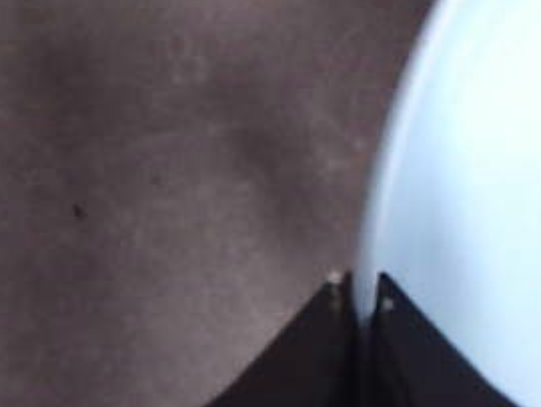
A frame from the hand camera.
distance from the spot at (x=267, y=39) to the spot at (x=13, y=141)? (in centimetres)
~10 centimetres
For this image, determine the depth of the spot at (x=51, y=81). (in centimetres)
~34 centimetres
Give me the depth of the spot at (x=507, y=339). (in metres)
~0.16 metres
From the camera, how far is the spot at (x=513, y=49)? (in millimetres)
~150 millimetres
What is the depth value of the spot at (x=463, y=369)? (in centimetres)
~10 centimetres
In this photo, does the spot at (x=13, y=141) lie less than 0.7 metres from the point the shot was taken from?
yep
